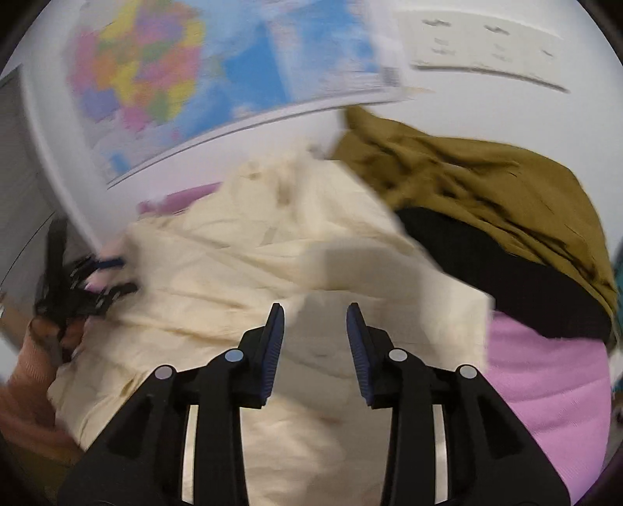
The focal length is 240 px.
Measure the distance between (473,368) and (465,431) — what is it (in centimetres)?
2.7

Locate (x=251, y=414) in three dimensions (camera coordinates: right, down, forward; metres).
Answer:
(-0.042, 0.104, 0.131)

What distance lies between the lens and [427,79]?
0.210 meters

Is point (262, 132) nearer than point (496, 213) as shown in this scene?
No

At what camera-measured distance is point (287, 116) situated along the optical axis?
313mm

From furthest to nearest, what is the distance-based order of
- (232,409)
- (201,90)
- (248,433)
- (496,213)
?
(201,90), (496,213), (248,433), (232,409)

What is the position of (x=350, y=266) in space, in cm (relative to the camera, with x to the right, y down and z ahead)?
(2.5, 0.6, 16.8)

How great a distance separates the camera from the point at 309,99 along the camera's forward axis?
0.930ft

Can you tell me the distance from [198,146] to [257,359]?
465 millimetres

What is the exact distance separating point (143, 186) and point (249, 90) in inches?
18.57

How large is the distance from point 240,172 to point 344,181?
0.789 ft

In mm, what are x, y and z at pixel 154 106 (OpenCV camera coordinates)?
(-338, -320, 345)

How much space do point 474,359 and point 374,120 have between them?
0.836ft

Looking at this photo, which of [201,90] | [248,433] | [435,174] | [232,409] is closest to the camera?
[232,409]

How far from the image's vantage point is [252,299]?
18.5 cm

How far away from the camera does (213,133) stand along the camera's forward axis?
1.211ft

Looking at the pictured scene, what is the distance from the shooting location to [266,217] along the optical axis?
306 millimetres

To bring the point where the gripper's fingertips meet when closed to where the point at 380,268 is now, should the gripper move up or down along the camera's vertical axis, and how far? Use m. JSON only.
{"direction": "up", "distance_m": 0.029}

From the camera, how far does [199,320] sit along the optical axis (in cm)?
18.4

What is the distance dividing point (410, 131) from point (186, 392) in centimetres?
30.5

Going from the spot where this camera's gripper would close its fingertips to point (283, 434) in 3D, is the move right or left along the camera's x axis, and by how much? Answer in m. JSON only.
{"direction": "left", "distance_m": 0.020}

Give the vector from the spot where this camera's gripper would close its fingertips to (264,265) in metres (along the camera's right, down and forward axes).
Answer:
(-0.044, -0.030, 0.073)

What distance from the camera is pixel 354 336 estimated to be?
9.7 centimetres

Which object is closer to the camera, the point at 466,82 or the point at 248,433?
the point at 248,433

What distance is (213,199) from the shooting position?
36.7cm

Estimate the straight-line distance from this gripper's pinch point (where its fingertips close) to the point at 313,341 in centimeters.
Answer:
2.7

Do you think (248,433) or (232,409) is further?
(248,433)
